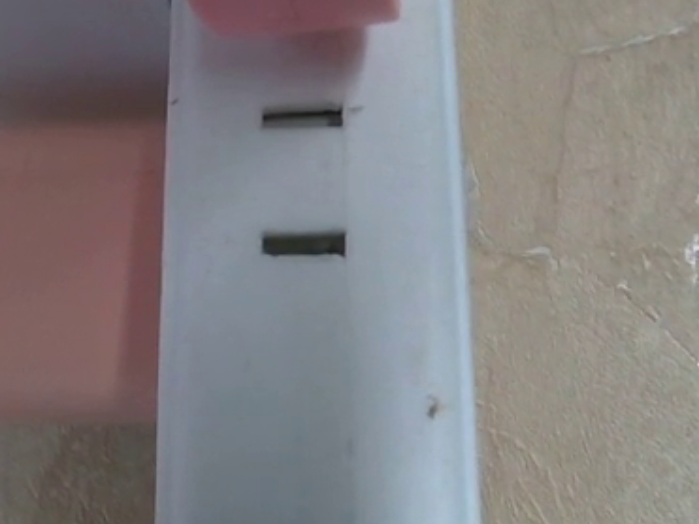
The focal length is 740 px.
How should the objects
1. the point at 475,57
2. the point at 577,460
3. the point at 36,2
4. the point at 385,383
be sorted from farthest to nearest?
the point at 475,57, the point at 577,460, the point at 36,2, the point at 385,383

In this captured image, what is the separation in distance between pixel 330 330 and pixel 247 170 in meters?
0.020

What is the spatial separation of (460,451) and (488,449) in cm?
7.5

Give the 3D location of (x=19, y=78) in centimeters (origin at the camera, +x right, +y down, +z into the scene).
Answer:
(-5.0, -2.8, 11.1)

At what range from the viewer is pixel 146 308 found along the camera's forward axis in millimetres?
90

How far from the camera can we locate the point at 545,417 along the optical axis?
0.144 metres

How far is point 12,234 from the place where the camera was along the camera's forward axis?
95 millimetres

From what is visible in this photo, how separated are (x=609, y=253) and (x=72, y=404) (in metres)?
0.108

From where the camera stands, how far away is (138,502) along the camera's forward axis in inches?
5.82

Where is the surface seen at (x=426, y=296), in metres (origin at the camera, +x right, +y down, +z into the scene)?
(0.008, 0.004, 0.076)

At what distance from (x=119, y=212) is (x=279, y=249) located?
2.8 centimetres

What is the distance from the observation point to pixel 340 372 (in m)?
0.074

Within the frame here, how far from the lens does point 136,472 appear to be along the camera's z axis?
0.150 m

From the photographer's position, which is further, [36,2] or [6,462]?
[6,462]

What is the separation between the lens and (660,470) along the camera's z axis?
0.140 meters

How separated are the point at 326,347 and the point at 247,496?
0.055 feet

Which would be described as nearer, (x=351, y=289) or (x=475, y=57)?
(x=351, y=289)

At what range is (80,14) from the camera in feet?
0.323

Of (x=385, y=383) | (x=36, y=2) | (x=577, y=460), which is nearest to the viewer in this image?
(x=385, y=383)

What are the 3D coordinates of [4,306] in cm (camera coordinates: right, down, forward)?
(-4.5, 0.6, 9.4)

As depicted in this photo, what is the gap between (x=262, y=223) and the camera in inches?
3.07

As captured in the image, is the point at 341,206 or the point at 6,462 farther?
the point at 6,462

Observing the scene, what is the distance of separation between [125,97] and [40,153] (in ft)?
0.074
